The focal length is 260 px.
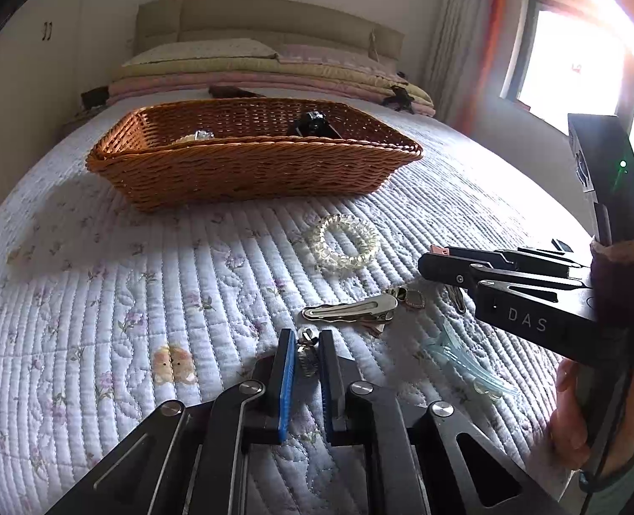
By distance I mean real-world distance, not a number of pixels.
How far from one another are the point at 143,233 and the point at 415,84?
255.3cm

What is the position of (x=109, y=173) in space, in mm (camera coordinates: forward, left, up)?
(123, 133, 57)

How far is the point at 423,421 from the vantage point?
65 millimetres

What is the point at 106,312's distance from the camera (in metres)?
0.11

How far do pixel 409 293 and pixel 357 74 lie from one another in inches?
52.43

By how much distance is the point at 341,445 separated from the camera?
6.5cm

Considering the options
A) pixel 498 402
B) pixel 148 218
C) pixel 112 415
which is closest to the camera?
pixel 112 415

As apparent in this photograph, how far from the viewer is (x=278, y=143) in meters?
0.16

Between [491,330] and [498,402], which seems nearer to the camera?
[498,402]

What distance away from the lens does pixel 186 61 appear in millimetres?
755

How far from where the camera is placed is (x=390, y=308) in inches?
5.71

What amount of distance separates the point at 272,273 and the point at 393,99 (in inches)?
54.54

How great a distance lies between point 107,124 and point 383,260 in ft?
2.12

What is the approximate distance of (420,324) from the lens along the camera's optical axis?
151 millimetres

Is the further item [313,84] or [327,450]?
[313,84]

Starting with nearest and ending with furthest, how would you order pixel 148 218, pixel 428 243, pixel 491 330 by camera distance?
1. pixel 491 330
2. pixel 148 218
3. pixel 428 243

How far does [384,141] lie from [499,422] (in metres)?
0.27

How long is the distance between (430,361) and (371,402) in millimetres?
80

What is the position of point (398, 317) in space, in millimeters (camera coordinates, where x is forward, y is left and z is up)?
(153, -50, -37)

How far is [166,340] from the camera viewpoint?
0.358 feet

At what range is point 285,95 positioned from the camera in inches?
31.94

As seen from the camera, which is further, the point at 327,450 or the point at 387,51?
the point at 387,51

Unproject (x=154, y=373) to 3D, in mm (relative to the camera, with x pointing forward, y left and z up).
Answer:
(95, 75, -53)
